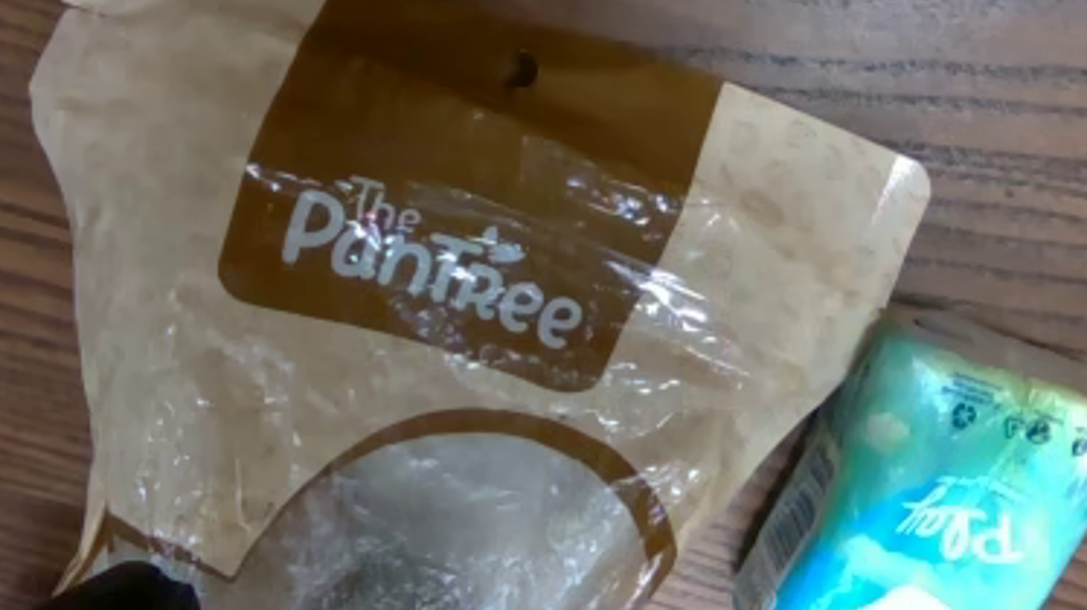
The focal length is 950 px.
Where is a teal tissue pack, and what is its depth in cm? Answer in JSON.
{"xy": [948, 486], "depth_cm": 17.4}
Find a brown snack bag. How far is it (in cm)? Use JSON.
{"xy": [483, 259], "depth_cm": 16.6}
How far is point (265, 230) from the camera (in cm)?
15.7
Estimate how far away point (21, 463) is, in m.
0.204
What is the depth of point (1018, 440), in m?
0.171
